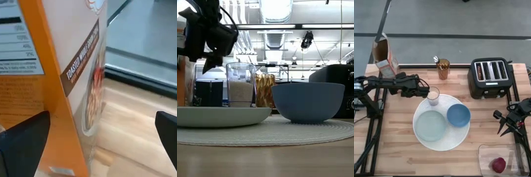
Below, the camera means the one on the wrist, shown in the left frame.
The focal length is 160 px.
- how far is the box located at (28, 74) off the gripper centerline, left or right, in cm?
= left 4.2
